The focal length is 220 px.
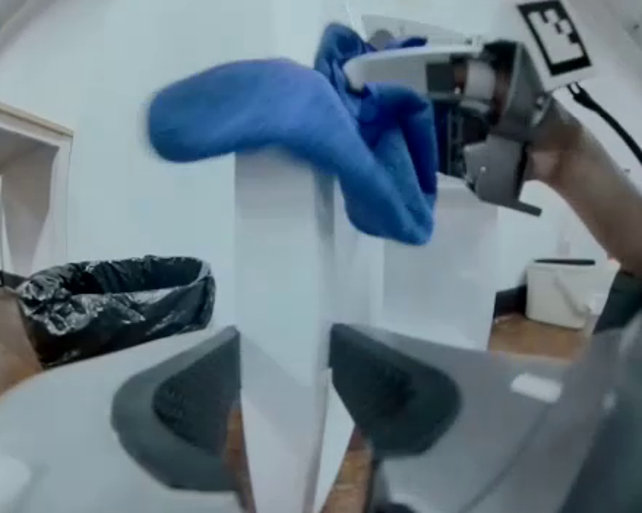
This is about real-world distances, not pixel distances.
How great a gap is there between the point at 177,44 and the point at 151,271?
1.705 ft

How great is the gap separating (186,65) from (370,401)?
0.595 m

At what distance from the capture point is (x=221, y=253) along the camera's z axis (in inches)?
14.70

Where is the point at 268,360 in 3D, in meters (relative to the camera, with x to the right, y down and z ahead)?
(-0.022, 0.048, 0.097)

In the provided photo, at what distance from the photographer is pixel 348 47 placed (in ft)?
0.383

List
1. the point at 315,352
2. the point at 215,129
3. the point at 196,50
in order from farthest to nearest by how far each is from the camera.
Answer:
1. the point at 196,50
2. the point at 315,352
3. the point at 215,129

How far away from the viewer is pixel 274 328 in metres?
0.094

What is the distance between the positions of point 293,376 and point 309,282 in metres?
0.045

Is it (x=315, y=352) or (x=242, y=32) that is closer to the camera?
(x=315, y=352)

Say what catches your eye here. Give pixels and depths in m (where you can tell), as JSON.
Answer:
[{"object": "white cabinet door", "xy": [282, 259], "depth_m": 0.091}, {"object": "black bag", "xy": [114, 294]}, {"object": "cloth", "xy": [282, 127], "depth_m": 0.072}]

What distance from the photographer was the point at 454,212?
1.317 feet

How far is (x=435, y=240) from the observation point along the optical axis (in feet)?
1.355

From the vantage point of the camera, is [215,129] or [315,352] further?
[315,352]

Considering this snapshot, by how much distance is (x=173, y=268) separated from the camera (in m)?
0.314

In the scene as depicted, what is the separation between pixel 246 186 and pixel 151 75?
1.795 feet

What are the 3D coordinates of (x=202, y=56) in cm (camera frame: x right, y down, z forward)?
(-23.5, -42.7, 30.7)

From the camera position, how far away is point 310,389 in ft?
0.319

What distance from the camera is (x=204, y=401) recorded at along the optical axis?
0.068 meters
